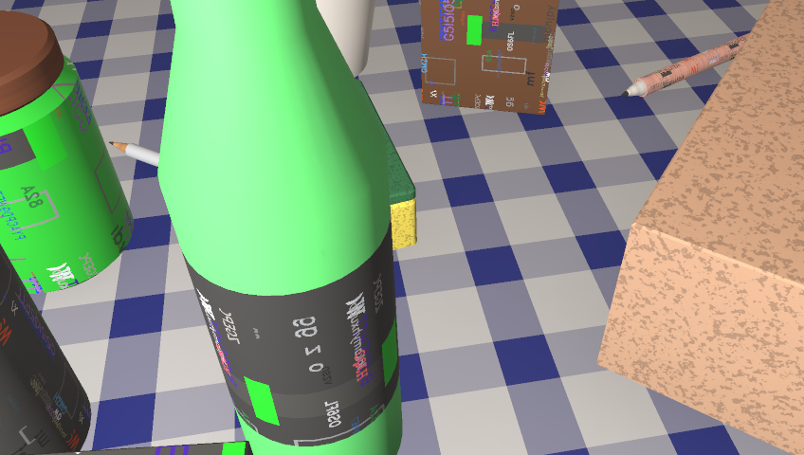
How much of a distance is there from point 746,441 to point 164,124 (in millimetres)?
240

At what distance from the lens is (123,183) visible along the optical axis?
40.6 centimetres

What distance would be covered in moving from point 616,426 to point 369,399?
0.11 meters

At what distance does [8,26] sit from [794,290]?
311 millimetres

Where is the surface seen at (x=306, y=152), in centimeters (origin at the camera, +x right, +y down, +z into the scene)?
(-2.2, -1.7, 17.1)

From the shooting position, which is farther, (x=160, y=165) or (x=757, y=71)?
(x=757, y=71)

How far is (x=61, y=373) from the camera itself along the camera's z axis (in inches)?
10.59

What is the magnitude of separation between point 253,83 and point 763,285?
17.5cm

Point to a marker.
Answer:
(685, 68)

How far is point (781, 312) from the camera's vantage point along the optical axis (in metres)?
0.24

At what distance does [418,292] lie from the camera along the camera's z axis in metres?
0.34

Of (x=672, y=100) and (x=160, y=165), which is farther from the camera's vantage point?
(x=672, y=100)

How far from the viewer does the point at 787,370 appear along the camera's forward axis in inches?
10.05

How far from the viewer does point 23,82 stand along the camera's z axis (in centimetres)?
28.4

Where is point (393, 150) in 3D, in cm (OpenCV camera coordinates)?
(-0.4, -3.7, 36.0)

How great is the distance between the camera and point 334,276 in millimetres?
193

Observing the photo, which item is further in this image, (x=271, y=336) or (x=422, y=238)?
(x=422, y=238)

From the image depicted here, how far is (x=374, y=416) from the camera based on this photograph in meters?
0.25
